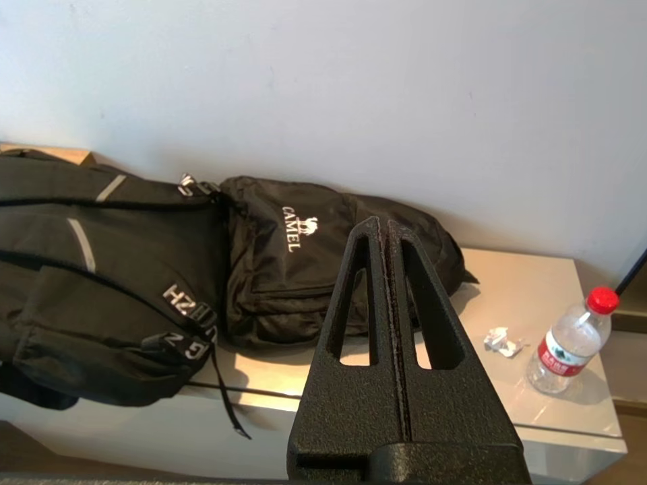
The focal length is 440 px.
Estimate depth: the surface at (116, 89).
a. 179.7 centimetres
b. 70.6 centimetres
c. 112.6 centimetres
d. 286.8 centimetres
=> b
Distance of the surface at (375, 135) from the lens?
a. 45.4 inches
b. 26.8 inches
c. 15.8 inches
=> b
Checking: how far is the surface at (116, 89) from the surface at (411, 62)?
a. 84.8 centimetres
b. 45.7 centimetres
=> b
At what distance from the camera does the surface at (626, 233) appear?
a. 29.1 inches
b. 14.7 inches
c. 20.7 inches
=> a
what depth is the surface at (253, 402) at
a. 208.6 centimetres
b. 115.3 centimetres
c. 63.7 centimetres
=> c
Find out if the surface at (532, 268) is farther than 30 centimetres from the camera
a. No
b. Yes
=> b
